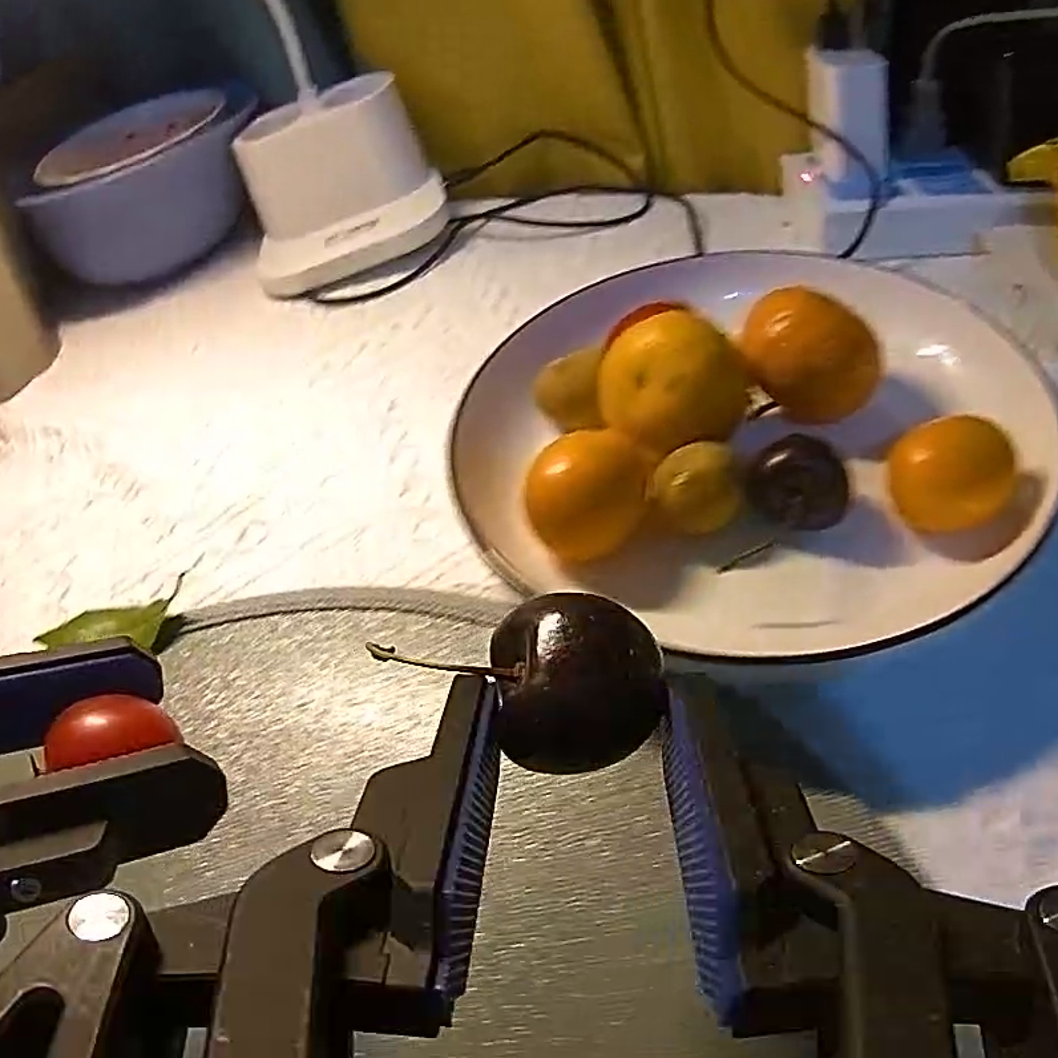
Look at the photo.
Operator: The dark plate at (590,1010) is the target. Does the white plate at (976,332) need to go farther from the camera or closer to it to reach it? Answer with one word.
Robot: Closer.
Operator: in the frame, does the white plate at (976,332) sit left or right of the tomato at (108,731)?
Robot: Right.
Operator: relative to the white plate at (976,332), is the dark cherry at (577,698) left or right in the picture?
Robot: Left.
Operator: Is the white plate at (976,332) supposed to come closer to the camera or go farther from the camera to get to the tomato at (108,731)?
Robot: Closer.
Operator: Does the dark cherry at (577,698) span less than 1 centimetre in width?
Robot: No.
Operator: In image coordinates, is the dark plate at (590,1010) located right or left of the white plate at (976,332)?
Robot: Left.
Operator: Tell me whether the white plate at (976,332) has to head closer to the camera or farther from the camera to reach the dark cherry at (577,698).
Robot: Closer.
